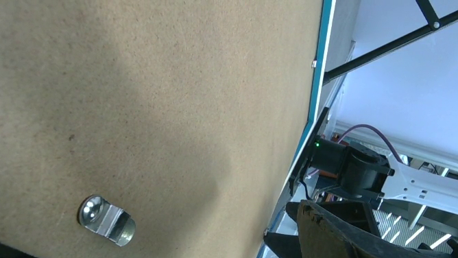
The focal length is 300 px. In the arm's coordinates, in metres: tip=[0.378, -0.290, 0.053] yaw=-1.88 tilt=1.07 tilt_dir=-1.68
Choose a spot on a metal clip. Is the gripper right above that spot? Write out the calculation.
Metal clip: pixel (103, 217)
Spot straight below the gripper: (208, 194)
Gap right in the picture: about -0.061 m
Gap up in the picture: about 0.050 m (measured parallel to the ground, though from here the point appears below the landing spot)
Picture right, in the arm's axes = (cos(yaw), sin(yaw)) = (cos(-1.88), sin(-1.88)) = (-0.304, -0.953)
Picture up, in the arm's axes = (-sin(yaw), cos(yaw)) = (0.953, -0.304)
Move = gap right * picture right + gap up * picture up = -0.061 * (-0.304, -0.953) + 0.050 * (0.953, -0.304) = (0.066, 0.043) m
New position = tip + move = (0.378, -0.290) + (0.066, 0.043) = (0.444, -0.247) m
Distance to move = sqrt(0.066^2 + 0.043^2) = 0.079 m
Lined up (within 0.02 m)? 0.079 >= 0.02, so no
